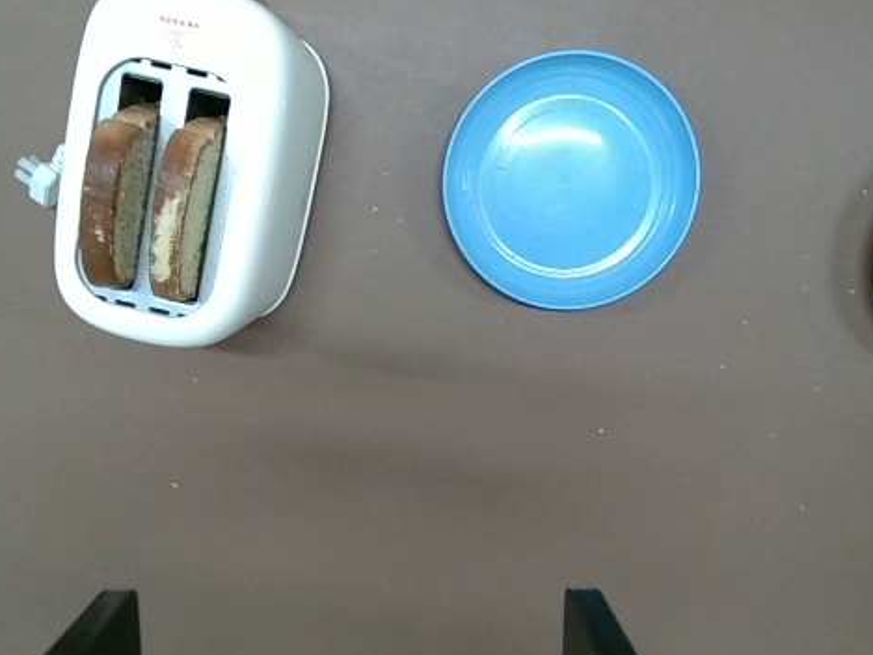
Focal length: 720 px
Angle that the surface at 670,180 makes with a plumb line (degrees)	73
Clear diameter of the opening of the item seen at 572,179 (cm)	19
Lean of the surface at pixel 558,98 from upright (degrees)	78
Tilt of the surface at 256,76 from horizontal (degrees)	6
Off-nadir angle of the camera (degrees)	11
